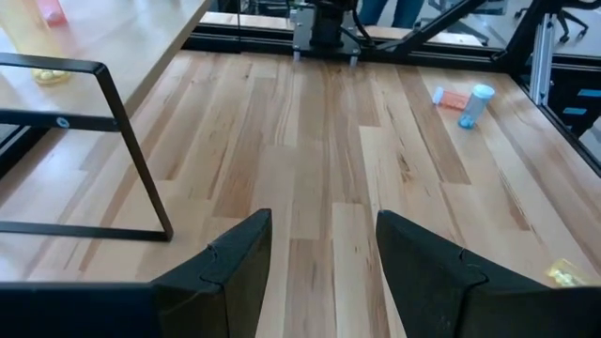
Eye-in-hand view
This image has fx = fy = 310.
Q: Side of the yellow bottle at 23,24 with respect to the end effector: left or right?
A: left
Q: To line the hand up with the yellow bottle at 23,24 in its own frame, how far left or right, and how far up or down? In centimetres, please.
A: 18.4cm to the left / 7.7cm up
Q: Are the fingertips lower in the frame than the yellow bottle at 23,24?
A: yes
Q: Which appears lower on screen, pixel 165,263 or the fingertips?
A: pixel 165,263
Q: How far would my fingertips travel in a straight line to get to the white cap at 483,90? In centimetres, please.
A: 40.8cm
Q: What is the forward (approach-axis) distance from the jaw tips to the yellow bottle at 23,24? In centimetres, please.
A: 11.0cm
